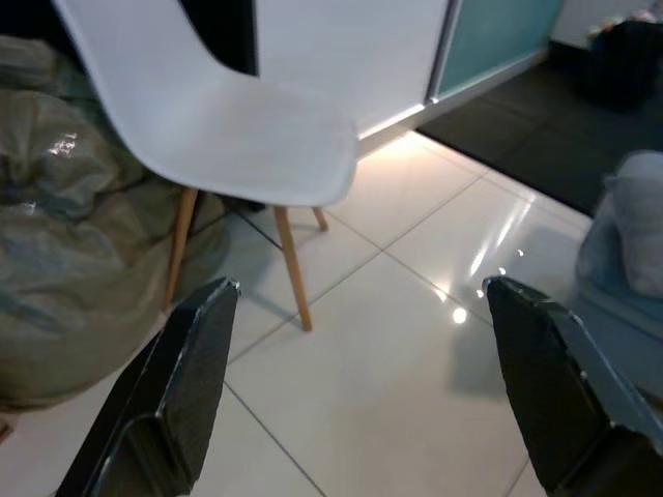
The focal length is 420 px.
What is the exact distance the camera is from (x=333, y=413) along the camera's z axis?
35.03 inches

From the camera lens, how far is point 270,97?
3.080 ft

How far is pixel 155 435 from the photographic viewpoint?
67mm

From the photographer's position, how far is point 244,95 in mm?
937

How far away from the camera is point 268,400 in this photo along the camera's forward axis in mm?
898

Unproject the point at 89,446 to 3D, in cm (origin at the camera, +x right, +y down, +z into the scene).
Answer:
(-3.7, 3.0, 6.4)

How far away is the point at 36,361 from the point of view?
2.431 feet

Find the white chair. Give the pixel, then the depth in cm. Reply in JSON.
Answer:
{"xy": [223, 123], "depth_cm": 87.4}

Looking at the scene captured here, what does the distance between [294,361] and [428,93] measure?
3.989 ft

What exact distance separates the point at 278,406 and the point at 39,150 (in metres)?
0.638

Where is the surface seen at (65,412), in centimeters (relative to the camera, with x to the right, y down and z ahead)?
(-54.0, 33.6, 85.5)

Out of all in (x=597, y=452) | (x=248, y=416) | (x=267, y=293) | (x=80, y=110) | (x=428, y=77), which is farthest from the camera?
(x=428, y=77)

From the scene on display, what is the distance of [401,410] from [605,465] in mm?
901

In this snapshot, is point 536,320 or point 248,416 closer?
point 536,320

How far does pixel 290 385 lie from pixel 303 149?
50.6 centimetres

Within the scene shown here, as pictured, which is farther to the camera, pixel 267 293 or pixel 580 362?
pixel 267 293

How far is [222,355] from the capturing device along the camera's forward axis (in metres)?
0.097

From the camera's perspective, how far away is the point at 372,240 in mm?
1253
